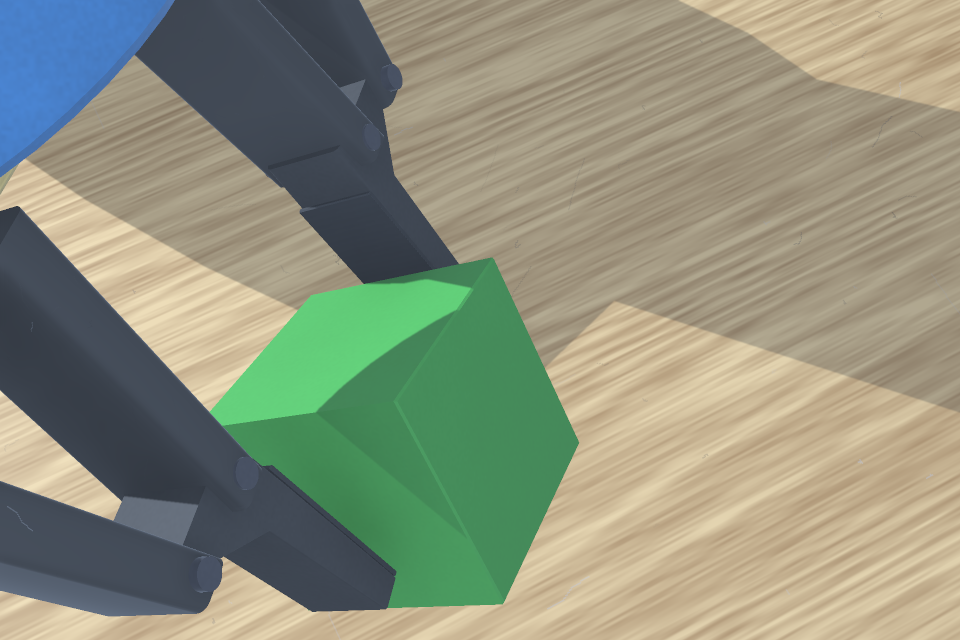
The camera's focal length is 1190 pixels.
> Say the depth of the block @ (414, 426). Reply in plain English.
That's 18 centimeters.
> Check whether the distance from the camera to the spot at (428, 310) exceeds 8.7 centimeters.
yep
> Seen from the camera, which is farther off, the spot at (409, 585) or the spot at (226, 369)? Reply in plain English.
The spot at (226, 369) is deeper.
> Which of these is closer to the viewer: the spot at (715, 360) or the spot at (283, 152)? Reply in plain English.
The spot at (283, 152), I think.
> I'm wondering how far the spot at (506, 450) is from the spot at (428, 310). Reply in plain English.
approx 3 centimeters
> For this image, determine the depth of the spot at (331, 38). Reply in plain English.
About 20 centimeters from the camera.
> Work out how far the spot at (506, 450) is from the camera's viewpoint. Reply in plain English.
About 20 centimeters from the camera.
